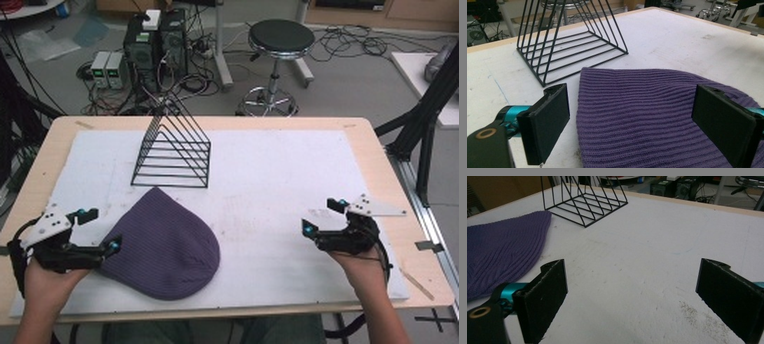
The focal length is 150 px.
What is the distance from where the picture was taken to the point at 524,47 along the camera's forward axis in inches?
13.66

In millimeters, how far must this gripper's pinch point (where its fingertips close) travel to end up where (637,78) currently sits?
146

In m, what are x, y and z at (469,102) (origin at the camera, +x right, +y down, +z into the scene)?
(-0.210, 0.027, 0.217)

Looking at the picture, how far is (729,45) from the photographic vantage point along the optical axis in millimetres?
416

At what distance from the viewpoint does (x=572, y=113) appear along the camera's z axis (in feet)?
0.694

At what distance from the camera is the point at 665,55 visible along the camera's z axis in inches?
13.88

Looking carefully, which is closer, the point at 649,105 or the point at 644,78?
the point at 649,105

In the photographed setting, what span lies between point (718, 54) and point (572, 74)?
0.350m

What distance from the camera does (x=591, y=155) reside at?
15.6 centimetres

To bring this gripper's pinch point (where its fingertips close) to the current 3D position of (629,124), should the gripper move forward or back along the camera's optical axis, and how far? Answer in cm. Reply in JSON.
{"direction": "forward", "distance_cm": 7.2}

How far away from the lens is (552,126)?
7.7cm

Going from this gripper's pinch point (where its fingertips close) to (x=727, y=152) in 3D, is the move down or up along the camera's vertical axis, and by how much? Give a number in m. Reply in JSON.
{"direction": "down", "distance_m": 0.024}

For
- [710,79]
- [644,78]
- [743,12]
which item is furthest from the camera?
[743,12]

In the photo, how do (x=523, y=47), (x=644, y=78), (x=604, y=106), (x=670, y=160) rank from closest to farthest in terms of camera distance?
(x=670, y=160) < (x=604, y=106) < (x=644, y=78) < (x=523, y=47)

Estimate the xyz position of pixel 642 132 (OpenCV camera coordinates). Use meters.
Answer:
(0.031, 0.057, 0.177)

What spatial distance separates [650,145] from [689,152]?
0.144ft

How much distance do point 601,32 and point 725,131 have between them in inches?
16.39

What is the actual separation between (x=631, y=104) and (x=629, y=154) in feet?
0.227

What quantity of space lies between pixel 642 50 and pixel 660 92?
0.161 metres

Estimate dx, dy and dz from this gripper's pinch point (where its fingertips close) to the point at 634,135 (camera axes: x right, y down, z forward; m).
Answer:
(0.012, 0.053, 0.061)

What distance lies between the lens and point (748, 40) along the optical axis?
1.489 ft

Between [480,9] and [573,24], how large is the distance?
8.033 feet

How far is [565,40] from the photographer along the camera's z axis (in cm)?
38.7

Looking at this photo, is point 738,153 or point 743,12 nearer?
point 738,153

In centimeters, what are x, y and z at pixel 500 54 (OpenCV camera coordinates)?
(-24.6, -6.4, 32.1)

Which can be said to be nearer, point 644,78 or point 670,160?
point 670,160

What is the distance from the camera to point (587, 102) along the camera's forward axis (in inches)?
8.29
